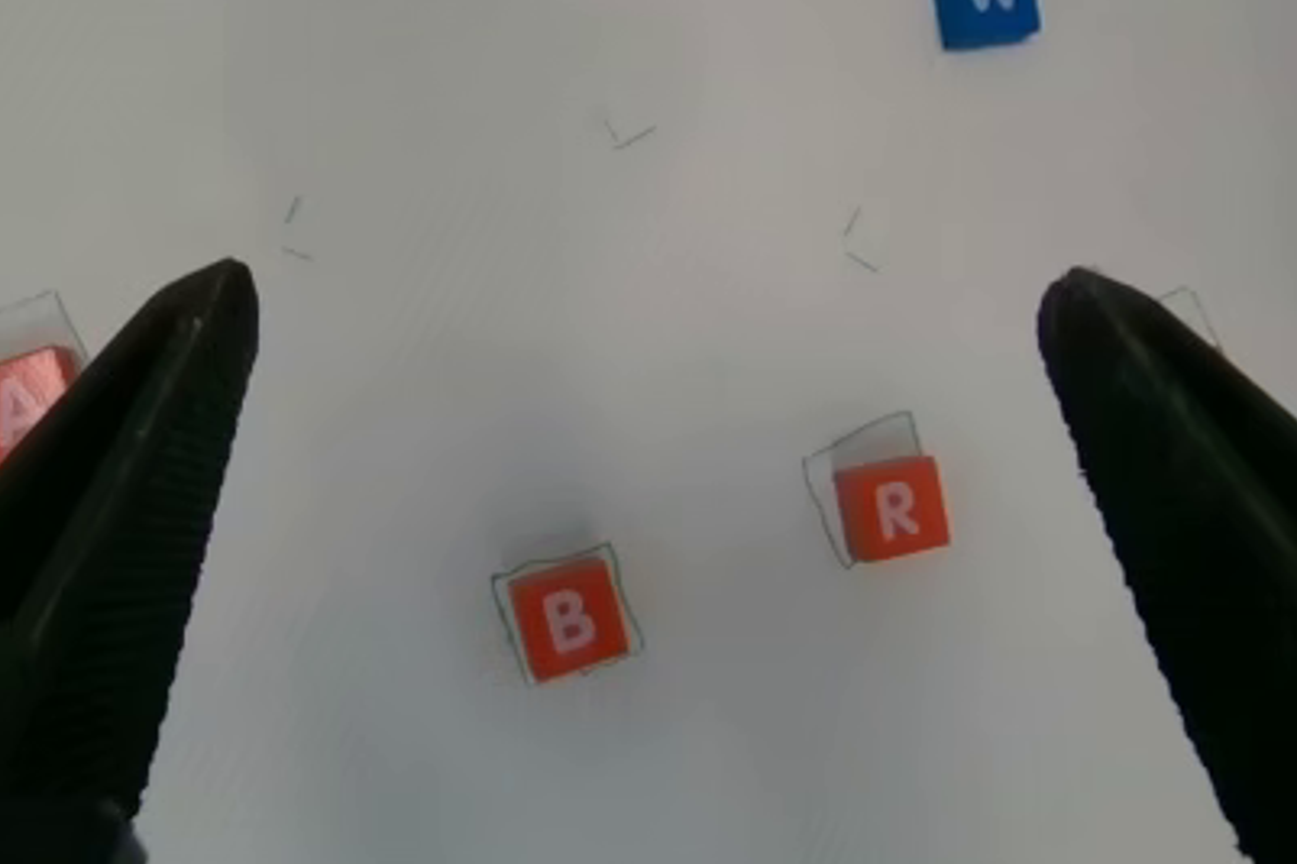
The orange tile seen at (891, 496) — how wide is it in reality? 3.3 cm.
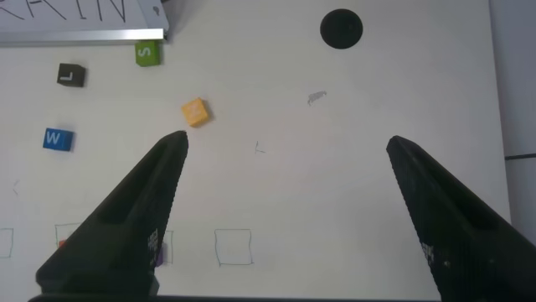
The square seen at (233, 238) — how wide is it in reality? 4.7 cm.
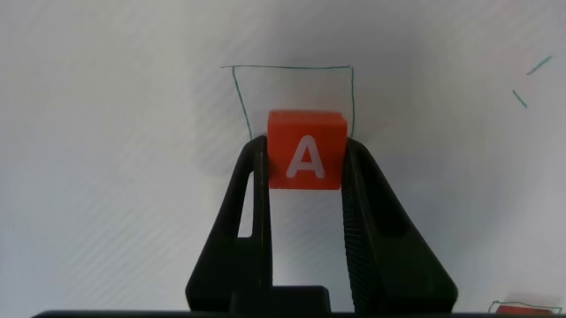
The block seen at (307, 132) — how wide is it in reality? 2.9 cm.
